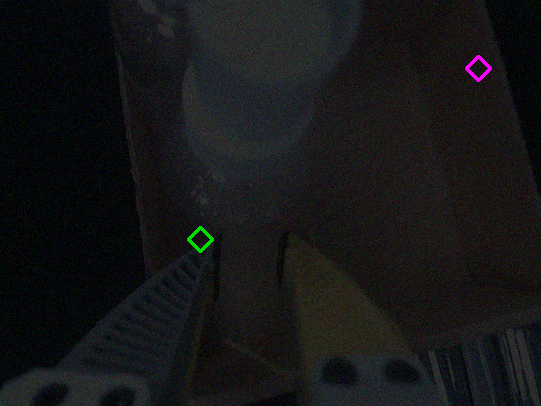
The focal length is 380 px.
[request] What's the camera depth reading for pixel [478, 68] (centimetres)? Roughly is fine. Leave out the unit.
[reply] 18
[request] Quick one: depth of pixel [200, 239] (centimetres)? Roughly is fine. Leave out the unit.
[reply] 19
